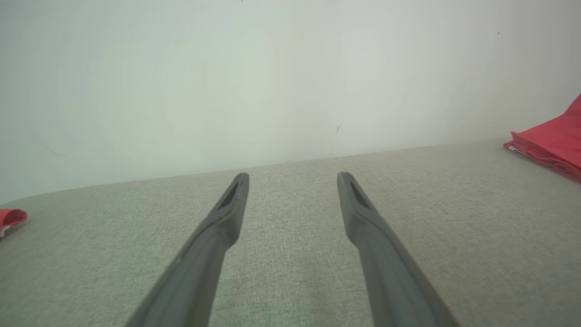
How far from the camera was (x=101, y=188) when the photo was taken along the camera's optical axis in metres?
0.296

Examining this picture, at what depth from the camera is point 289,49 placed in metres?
0.408

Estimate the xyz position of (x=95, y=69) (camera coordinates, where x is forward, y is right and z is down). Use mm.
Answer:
(361, -342, -181)

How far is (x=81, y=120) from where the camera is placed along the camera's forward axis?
0.390m

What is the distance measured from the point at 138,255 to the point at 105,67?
0.369 metres

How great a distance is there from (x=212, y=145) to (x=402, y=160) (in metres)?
0.359

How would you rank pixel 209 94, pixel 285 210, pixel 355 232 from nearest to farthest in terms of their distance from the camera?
pixel 355 232 → pixel 285 210 → pixel 209 94

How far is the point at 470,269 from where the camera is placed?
0.512 feet

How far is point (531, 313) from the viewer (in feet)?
0.416

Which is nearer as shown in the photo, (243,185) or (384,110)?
(243,185)

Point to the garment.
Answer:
(551, 141)

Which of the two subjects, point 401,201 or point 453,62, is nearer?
point 401,201

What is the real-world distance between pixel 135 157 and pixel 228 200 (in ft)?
1.511

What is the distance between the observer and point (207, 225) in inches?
2.93

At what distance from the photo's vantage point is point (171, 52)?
374mm

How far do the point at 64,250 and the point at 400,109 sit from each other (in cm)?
60.1

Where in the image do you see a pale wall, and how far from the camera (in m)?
(272, 81), 0.428 m

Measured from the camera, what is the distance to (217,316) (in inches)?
5.27

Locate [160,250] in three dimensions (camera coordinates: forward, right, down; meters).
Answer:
(0.181, -0.111, 0.065)
